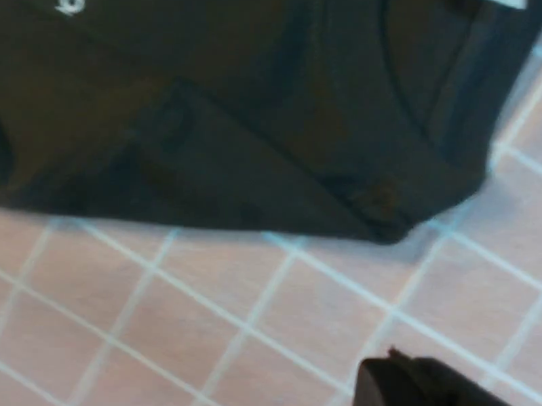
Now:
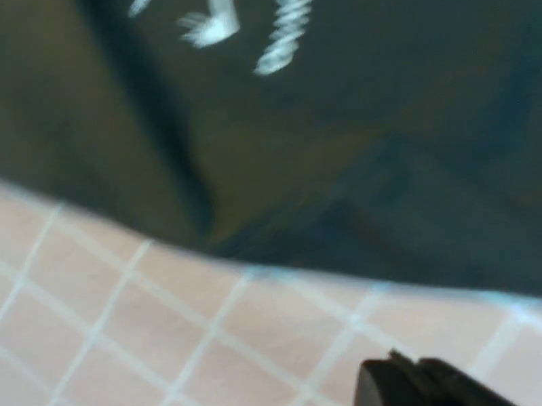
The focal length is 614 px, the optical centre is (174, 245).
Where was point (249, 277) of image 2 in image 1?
[51, 229]
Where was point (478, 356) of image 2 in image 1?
[262, 293]
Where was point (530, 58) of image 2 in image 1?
[299, 8]
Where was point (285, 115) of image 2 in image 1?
[77, 62]
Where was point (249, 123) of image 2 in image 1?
[43, 69]
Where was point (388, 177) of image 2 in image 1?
[174, 122]
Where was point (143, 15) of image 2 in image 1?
out of view
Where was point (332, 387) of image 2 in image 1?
[136, 333]
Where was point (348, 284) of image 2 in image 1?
[147, 231]
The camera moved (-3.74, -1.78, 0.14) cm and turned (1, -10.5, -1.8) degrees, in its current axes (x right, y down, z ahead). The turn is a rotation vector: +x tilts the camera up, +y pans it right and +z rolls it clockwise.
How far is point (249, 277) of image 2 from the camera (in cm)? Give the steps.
Match in image 1: (51, 229)
Lens distortion: small
Without the rotation = (51, 229) rotated by (-1, 10.5, 1.8) degrees = (166, 238)
Shift in x = 166 - 249 = -83 px
Pixels from centre = 166 - 174 = -8 px
Depth = (focal length * move right - pixels from centre * move ahead) / shift = (614 * (-3.74) - (-8) * 0.14) / (-83) = (-2296.36 - (-1.12)) / (-83) = -2295.24 / (-83) = 27.7 cm
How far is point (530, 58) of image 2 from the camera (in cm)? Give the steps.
Match in image 1: (299, 8)
Lens distortion: small
Without the rotation = (299, 8) rotated by (-1, 10.5, 1.8) degrees = (429, 13)
Shift in x = 429 - 530 = -101 px
Pixels from centre = 429 - 174 = 255 px
Depth = (focal length * move right - pixels from centre * move ahead) / shift = (614 * (-3.74) - 255 * 0.14) / (-101) = (-2296.36 - 35.7) / (-101) = -2332.06 / (-101) = 23.1 cm
